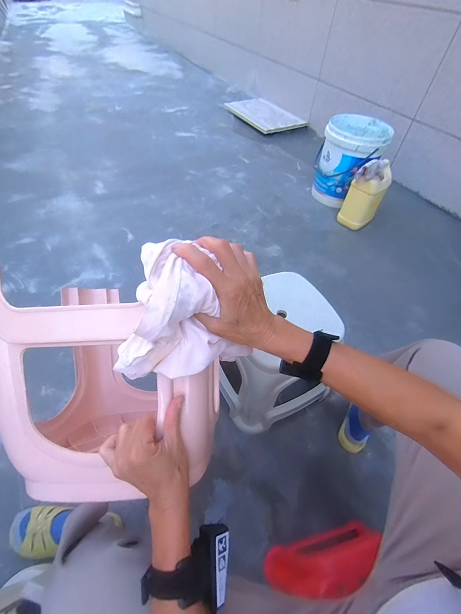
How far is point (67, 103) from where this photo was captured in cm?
204.2

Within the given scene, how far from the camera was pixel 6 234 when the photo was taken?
1193 millimetres

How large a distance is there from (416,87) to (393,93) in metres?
0.118

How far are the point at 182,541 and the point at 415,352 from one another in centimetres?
45.3

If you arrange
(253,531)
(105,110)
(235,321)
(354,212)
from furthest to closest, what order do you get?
(105,110) > (354,212) > (253,531) > (235,321)

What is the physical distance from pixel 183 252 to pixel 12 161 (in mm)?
1865

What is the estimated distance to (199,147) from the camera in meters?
1.776

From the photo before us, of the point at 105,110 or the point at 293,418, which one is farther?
the point at 105,110

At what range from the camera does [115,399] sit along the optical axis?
590 mm

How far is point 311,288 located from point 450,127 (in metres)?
1.332

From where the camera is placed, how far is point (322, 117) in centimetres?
189.9

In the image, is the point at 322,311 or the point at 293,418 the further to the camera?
the point at 293,418

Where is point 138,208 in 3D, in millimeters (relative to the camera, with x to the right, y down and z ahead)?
(-448, -480, 1362)

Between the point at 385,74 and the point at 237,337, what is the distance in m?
1.865

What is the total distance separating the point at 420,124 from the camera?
4.701ft

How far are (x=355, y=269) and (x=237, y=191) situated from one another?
0.757m

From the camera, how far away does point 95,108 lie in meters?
2.043

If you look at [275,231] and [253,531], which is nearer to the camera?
[253,531]

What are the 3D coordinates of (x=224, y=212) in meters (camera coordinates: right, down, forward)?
(-0.028, -0.468, 1.393)

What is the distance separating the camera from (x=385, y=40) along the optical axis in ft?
4.585

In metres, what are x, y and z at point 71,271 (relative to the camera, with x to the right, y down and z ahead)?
(-0.616, -0.136, 1.089)

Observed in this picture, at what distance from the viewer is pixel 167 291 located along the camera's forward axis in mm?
275

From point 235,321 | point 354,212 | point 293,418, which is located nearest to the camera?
point 235,321
